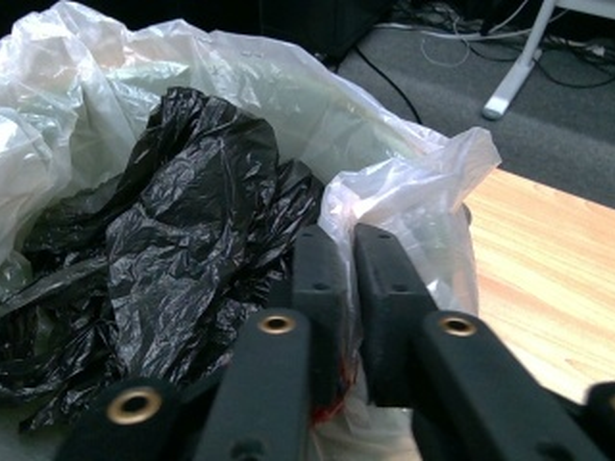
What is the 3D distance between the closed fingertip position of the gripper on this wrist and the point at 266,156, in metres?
0.054

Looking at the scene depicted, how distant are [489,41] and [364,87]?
60.5 centimetres

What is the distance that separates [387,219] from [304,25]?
4.682ft

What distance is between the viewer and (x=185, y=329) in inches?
4.12

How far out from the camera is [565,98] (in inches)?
57.77

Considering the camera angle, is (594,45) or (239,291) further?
(594,45)

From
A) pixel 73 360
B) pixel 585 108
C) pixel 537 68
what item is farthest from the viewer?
pixel 537 68

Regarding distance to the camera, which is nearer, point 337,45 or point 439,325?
point 439,325

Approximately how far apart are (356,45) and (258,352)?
1.826 m

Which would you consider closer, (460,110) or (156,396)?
(156,396)

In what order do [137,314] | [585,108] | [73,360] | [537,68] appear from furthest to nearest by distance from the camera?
[537,68], [585,108], [73,360], [137,314]

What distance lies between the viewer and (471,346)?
6.2cm

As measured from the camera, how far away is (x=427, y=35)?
1734 millimetres

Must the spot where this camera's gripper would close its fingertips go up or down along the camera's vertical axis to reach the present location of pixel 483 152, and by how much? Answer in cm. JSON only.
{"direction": "up", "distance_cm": 3.0}

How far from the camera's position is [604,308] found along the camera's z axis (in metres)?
0.331

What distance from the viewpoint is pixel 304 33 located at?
139.9 centimetres

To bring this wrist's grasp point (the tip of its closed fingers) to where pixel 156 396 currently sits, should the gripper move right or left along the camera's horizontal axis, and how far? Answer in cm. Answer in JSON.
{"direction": "left", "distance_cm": 2.9}

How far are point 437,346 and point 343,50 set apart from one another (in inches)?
64.94

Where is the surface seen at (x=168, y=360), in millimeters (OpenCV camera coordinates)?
(-33, 31, 100)

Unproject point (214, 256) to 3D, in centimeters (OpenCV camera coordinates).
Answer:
(-2.7, 0.8, 12.1)

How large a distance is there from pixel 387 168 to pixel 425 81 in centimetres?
157.7

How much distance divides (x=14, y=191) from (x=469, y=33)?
1.911 metres

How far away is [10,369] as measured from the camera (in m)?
0.134

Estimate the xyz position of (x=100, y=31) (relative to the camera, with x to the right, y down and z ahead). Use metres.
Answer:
(-0.088, -0.084, 0.176)

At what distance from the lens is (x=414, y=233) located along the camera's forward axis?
0.376 feet

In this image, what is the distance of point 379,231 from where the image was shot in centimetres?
10.6

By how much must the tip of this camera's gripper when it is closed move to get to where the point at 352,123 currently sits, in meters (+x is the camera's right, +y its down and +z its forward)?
(0.008, -0.045, 0.039)
